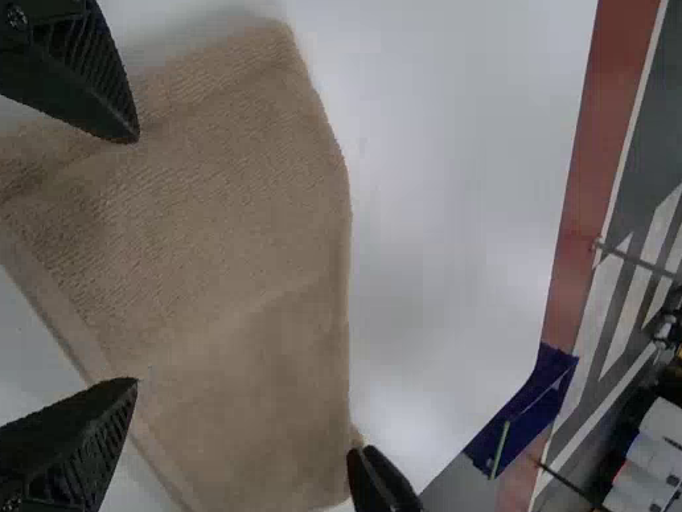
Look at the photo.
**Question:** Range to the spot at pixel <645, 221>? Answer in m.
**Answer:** 4.095 meters

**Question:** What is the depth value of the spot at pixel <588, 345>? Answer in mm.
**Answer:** 4617 millimeters

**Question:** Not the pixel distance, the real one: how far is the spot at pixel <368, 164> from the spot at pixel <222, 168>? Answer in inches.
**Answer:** 5.4 inches

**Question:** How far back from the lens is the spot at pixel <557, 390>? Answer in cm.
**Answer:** 229.3 centimeters

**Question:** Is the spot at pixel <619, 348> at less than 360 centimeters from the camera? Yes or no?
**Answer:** No

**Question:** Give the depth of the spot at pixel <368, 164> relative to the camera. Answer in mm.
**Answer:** 377 millimeters

